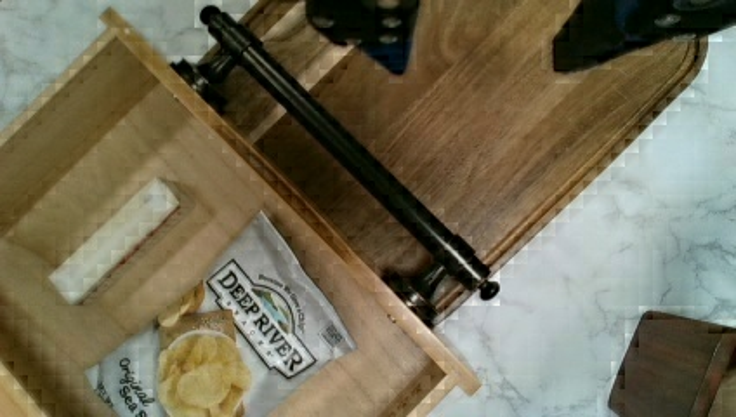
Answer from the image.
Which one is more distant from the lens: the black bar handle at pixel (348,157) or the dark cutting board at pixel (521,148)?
the dark cutting board
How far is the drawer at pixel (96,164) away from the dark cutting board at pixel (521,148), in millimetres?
approximately 359 millimetres
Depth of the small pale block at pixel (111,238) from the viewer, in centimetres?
approximately 41.3 centimetres
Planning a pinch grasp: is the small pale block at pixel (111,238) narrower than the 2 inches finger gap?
yep
